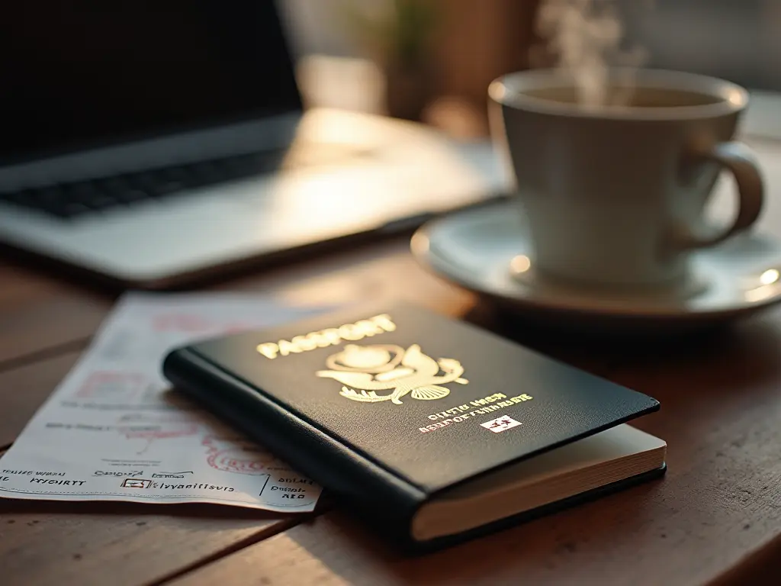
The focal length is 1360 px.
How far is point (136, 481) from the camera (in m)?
0.40
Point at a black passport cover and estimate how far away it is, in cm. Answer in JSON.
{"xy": [397, 400], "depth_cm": 41.1}
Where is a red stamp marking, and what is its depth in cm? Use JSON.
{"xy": [236, 457], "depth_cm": 41.0}
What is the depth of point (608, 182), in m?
0.49
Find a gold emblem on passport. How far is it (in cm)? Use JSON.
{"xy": [390, 373], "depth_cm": 43.2}
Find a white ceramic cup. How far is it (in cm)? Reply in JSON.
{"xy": [621, 172], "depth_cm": 48.6}
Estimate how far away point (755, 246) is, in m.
0.56
